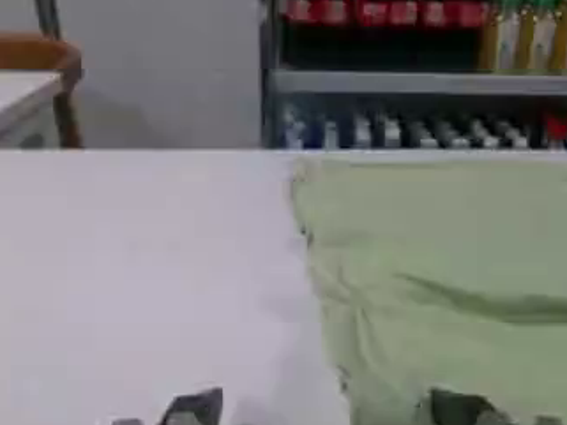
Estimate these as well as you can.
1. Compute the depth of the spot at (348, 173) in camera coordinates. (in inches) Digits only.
19.7
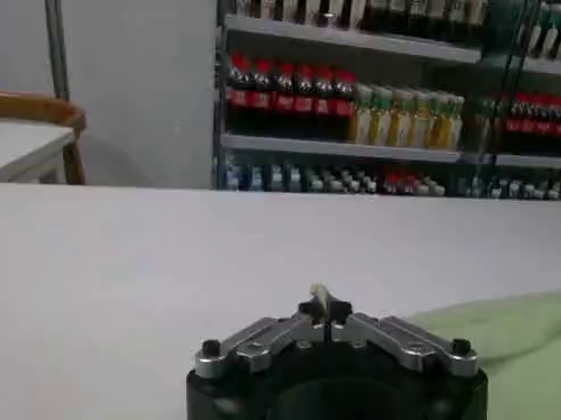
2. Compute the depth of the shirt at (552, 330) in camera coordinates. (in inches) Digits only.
11.6
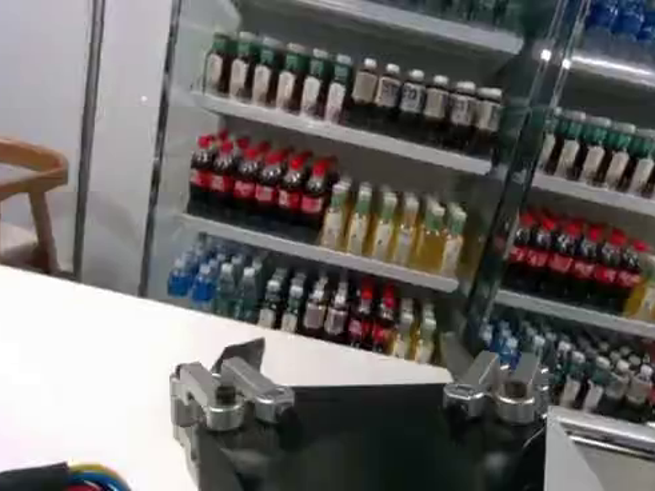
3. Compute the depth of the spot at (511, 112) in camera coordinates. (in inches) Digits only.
46.8
